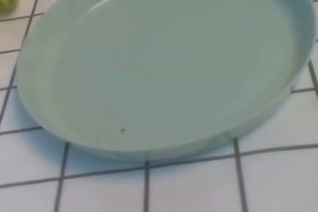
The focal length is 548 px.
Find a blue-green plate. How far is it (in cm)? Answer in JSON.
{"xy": [164, 50], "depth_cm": 34.6}
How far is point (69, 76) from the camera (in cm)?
34.7
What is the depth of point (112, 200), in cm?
27.3
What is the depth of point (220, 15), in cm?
36.0
